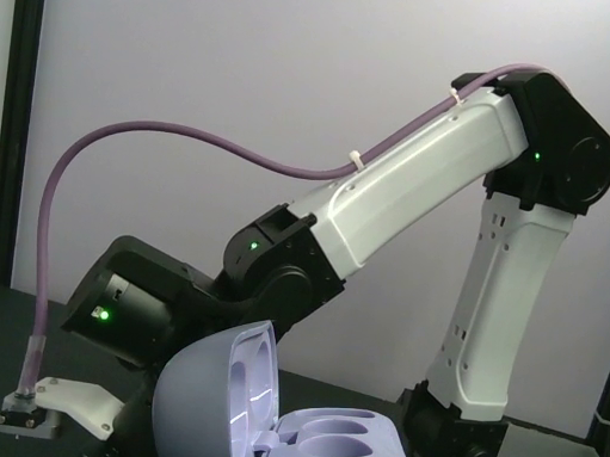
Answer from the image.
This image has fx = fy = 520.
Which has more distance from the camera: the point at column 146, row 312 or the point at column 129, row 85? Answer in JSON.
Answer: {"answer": "point at column 129, row 85"}
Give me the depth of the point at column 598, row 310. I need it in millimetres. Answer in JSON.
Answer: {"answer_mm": 711}
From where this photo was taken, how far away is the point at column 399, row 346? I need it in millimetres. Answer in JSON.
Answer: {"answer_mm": 782}
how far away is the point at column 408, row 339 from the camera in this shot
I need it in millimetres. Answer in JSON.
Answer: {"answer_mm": 777}
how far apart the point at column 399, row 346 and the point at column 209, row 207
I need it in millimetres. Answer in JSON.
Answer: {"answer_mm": 362}
